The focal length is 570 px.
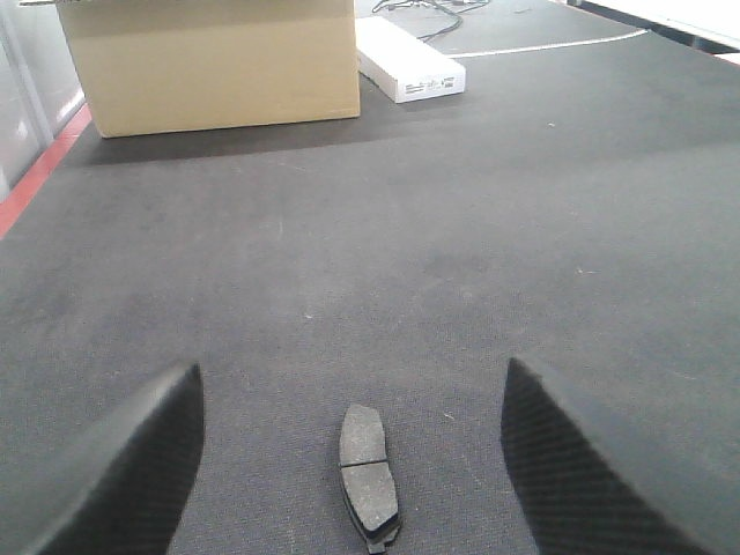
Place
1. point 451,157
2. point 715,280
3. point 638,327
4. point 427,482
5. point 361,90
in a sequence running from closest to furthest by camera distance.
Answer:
point 427,482
point 638,327
point 715,280
point 451,157
point 361,90

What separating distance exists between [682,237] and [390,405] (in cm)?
38.4

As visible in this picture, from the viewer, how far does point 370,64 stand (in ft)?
3.76

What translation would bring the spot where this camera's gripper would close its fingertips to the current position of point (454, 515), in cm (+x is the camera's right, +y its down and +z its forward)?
(6.1, 13.4, 23.9)

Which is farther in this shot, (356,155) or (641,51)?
(641,51)

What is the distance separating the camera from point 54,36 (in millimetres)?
1085

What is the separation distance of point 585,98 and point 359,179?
480 millimetres

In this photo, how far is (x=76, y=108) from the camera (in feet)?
3.73

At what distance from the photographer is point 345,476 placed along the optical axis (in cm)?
37.3

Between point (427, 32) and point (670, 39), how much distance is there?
22.24 inches

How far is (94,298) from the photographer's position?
58.0 cm

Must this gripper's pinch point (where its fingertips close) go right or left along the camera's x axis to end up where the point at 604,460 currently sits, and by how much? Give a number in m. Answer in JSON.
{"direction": "right", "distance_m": 0.035}

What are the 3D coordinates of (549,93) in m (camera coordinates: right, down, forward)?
(0.347, -0.288, 1.037)

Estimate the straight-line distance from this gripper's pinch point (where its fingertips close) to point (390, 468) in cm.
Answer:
29.5

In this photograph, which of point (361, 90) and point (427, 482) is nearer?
point (427, 482)

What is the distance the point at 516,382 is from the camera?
0.372ft

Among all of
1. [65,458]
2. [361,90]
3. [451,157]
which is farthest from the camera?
[361,90]

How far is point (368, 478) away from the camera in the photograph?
371mm

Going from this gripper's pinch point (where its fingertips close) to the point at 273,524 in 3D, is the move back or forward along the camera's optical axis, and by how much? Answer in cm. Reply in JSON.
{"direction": "forward", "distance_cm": 24.1}

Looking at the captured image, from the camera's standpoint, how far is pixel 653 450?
8.5 cm

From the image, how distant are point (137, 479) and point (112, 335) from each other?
48.5cm

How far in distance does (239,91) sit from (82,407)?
24.73 inches

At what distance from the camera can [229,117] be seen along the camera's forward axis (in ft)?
3.18

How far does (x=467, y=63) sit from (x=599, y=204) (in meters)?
0.66

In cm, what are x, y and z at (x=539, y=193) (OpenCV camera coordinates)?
(22.7, -7.3, 71.7)

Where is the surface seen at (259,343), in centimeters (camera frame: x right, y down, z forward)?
(-8.7, 8.1, 50.6)
